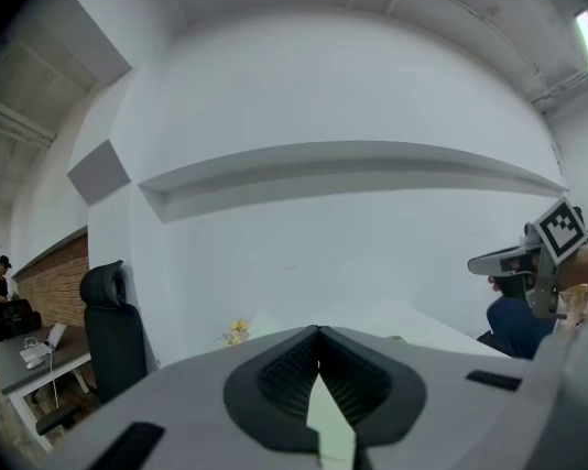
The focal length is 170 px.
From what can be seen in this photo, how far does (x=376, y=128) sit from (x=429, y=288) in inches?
30.37

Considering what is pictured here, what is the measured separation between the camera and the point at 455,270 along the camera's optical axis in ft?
2.069

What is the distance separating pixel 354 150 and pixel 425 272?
651 millimetres

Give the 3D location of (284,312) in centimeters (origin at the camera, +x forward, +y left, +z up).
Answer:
(64.6, 4.3, -31.8)

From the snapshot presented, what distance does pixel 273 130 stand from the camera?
550 mm

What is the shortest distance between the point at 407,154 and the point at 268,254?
0.780 metres

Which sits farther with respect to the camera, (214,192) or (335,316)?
(214,192)

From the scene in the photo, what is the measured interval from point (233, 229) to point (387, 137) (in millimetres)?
716

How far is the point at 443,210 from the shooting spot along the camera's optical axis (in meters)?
0.664

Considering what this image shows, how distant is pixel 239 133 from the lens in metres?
0.554

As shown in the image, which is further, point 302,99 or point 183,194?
point 183,194

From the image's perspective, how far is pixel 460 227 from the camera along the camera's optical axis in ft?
2.138

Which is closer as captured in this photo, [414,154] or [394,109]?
[394,109]

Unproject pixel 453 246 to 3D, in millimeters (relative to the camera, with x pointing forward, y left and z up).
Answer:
(644, -828, -44)

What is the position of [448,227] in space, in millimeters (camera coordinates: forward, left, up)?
(655, -798, 55)

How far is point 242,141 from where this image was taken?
551 millimetres

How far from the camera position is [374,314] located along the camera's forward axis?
0.629m

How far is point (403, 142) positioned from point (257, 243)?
0.723 metres

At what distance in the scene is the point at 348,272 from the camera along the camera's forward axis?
0.653m

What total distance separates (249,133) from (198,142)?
20.0 cm

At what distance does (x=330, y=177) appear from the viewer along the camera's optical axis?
0.694 meters
